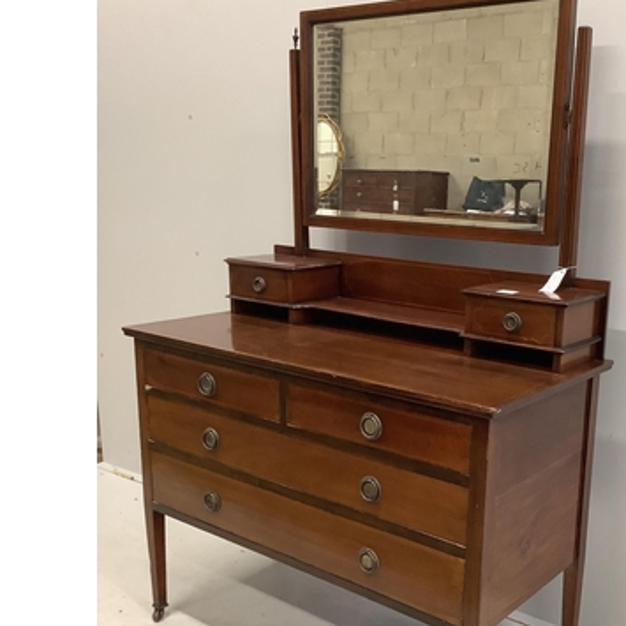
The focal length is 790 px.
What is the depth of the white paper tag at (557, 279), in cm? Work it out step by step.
Opposite edges: (567, 266), (545, 294)
Real size ~ 8.0 cm
Size in the image = sqrt((567 - 545)**2 + (294 - 266)**2) = 36 px
Depth = focal length * real size / size in the image = 790 * 8.0 / 36 = 175.6 cm
